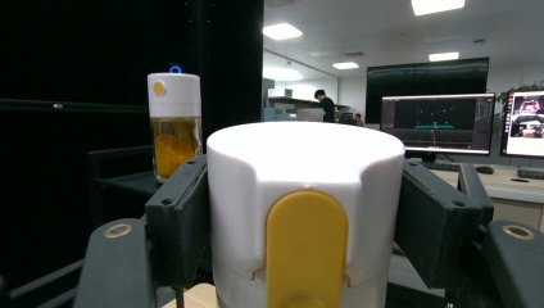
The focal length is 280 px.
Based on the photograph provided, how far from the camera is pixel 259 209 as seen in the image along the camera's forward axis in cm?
6.5

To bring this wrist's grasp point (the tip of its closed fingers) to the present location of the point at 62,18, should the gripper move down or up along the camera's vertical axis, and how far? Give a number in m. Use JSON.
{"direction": "up", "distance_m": 0.463}

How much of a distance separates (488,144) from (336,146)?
71.38 inches

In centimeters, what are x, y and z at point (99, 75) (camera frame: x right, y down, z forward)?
(-64.9, -29.8, 104.5)

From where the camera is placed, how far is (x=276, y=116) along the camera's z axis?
517.1cm

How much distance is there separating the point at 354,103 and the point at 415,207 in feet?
19.032

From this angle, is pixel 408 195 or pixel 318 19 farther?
pixel 318 19

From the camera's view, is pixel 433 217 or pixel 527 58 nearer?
pixel 433 217

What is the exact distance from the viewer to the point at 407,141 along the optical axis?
5.489 ft

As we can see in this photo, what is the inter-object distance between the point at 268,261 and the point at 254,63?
171.8 centimetres

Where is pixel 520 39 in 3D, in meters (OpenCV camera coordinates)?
(3.726, -1.723, 4.165)

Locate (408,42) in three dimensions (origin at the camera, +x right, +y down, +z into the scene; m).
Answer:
(2.258, -1.832, 4.576)

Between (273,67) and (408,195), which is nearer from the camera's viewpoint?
(408,195)

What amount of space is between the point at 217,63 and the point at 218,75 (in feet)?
0.192

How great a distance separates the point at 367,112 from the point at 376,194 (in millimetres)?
4514

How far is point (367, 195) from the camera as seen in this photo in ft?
0.225

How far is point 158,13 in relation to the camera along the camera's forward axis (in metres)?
1.232

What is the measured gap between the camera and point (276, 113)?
516.7 centimetres

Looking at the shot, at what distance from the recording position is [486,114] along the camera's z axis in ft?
4.871

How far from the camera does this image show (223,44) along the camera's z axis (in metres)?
1.480

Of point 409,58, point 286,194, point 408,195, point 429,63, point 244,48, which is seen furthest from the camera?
point 409,58

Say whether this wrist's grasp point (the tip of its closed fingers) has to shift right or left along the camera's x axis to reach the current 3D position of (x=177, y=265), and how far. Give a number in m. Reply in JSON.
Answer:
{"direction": "left", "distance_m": 0.034}

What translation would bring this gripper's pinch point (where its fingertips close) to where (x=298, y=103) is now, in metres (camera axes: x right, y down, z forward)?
(0.490, -0.957, 5.128)

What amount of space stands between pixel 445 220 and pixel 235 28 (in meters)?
1.640

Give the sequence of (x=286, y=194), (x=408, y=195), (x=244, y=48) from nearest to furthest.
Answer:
(x=286, y=194) < (x=408, y=195) < (x=244, y=48)

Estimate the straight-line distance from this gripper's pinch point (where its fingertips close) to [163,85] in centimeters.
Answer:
21.2

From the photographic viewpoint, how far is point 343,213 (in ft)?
0.205
